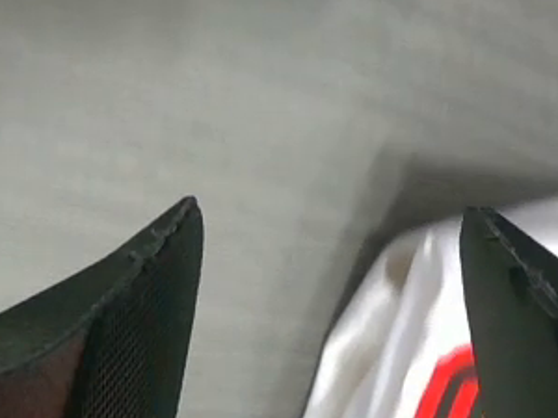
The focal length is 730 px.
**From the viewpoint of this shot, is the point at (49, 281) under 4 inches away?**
nope

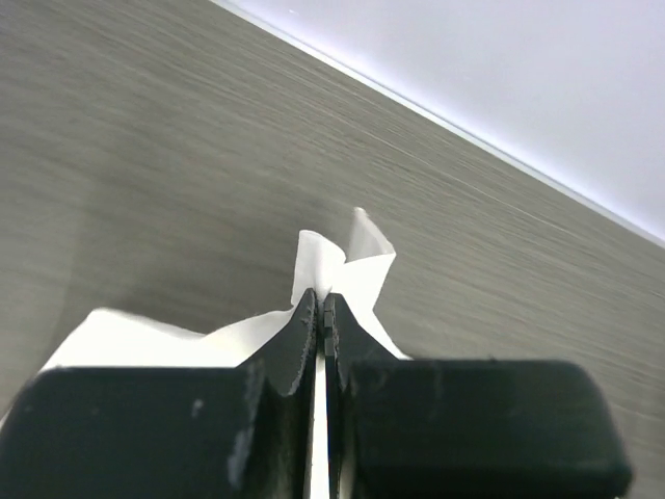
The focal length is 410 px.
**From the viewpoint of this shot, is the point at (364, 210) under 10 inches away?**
nope

